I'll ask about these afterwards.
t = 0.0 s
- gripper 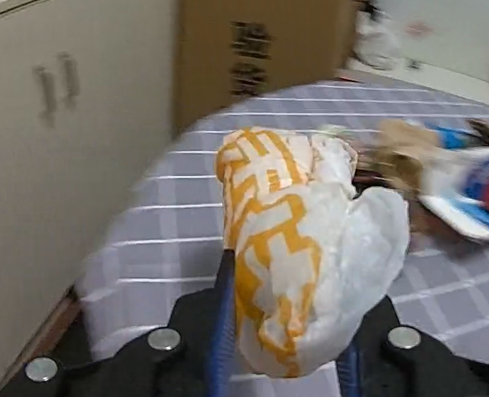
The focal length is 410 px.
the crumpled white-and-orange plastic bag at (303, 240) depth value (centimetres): 9.6
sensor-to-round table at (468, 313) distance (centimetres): 23.4
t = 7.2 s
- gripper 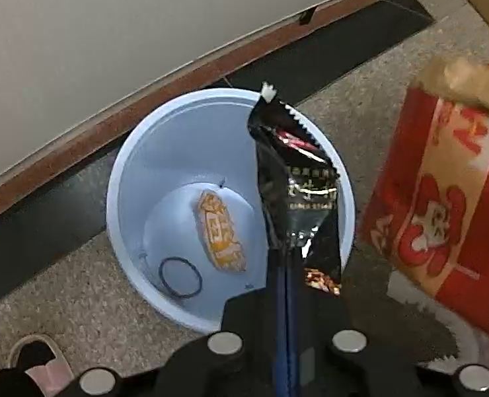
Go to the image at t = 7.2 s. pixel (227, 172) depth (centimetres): 59.0
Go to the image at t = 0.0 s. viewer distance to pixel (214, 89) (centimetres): 117.7
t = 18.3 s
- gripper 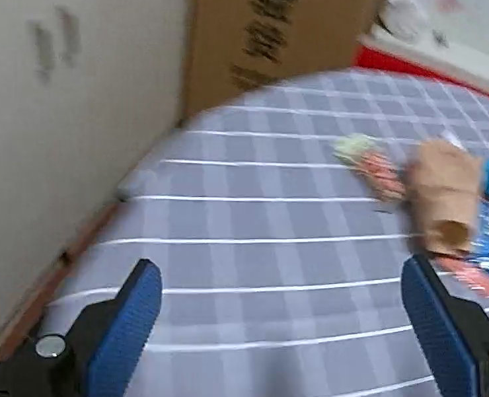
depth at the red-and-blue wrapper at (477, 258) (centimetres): 23.8
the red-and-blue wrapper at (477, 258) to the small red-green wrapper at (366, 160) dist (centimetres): 11.2
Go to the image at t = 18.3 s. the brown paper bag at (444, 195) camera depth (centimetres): 23.1
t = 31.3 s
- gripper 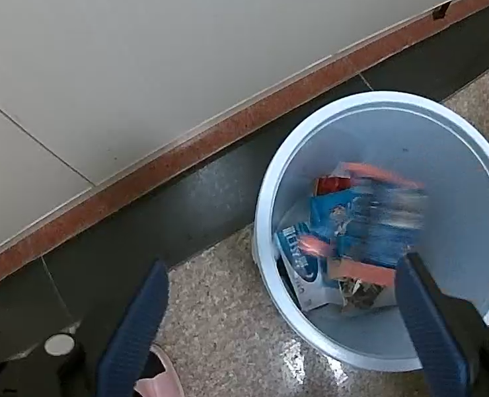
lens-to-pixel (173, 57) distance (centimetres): 36.3
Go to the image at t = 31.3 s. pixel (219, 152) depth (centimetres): 61.6
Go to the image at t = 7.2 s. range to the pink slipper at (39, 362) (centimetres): 51.3
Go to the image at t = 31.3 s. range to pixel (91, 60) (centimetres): 30.0
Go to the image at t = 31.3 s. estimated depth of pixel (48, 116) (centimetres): 33.2
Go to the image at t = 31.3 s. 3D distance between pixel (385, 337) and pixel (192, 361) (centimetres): 28.0
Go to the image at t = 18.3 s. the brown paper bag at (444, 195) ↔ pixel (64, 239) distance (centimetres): 91.6
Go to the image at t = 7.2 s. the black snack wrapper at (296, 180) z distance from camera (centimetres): 12.7
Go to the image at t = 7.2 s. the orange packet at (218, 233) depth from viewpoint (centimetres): 57.7
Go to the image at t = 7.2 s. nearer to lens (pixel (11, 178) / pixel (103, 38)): pixel (103, 38)
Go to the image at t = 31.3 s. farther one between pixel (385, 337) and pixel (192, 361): pixel (192, 361)
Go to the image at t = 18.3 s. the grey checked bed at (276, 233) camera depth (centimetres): 25.3
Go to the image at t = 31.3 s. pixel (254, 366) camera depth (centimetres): 54.7
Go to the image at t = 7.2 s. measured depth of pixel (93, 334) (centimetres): 56.9
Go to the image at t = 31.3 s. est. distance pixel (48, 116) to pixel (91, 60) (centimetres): 7.2
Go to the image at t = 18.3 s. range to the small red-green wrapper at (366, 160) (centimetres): 29.6
